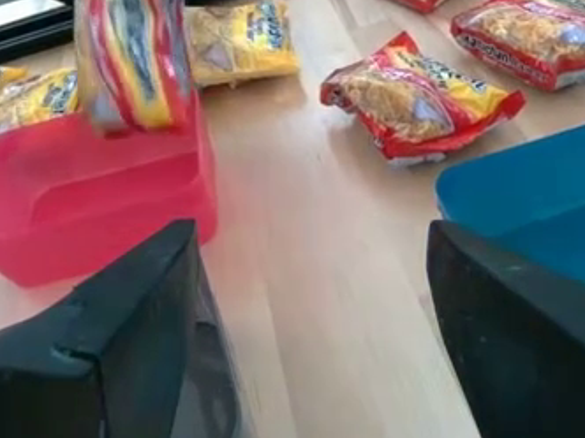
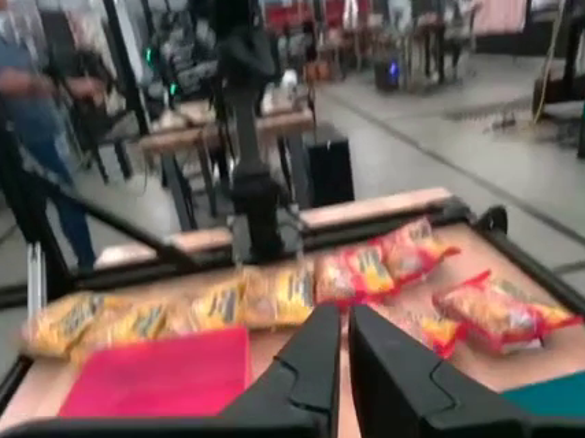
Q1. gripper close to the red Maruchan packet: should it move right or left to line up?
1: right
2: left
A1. 1

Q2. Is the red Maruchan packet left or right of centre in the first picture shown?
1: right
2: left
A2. 1

